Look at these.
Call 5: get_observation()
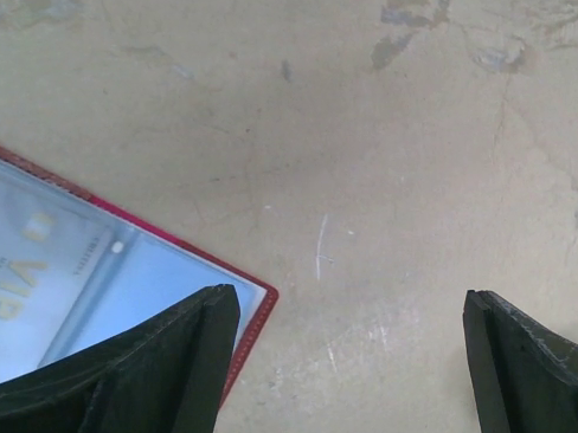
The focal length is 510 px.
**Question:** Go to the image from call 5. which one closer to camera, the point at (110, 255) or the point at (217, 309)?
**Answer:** point at (217, 309)

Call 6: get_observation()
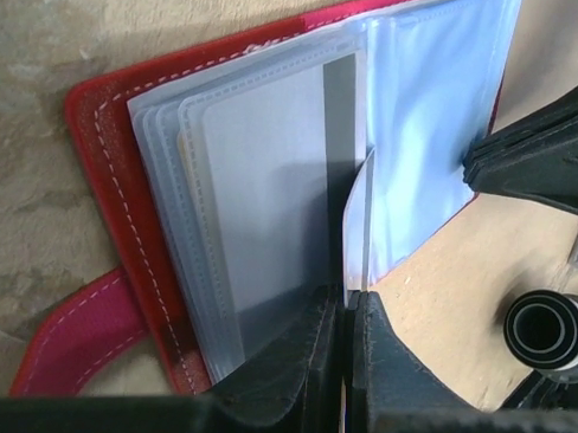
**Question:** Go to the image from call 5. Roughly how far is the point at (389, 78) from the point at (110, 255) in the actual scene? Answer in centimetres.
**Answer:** 17.7

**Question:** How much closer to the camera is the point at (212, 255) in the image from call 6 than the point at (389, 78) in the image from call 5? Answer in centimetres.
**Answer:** 16.8

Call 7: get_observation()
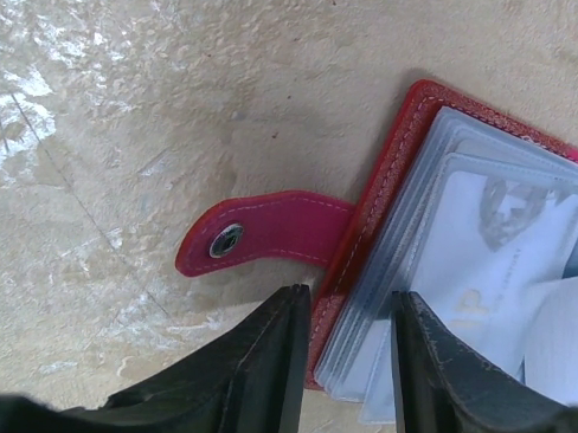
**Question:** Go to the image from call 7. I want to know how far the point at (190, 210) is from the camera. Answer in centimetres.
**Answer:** 14.4

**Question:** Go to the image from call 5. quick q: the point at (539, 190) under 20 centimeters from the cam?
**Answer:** no

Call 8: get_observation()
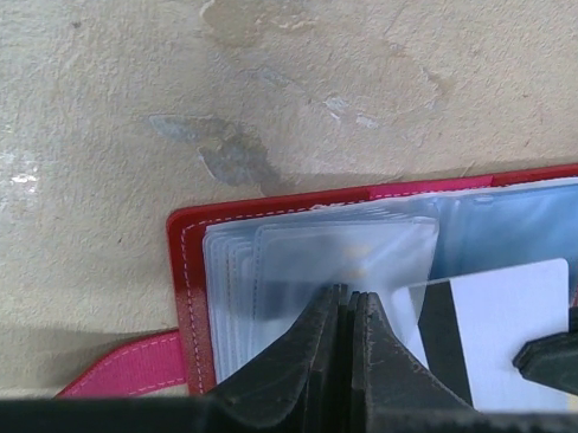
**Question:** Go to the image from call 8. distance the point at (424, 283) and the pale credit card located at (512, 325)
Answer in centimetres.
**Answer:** 3.4

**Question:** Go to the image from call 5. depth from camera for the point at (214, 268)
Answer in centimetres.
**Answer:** 26.2

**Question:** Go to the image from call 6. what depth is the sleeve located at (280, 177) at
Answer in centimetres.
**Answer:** 13.2

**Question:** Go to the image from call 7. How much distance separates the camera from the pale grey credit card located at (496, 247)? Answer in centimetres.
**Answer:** 14.5

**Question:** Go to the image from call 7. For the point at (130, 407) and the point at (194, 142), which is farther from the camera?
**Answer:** point at (194, 142)

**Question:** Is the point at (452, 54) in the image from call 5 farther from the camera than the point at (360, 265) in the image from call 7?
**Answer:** yes

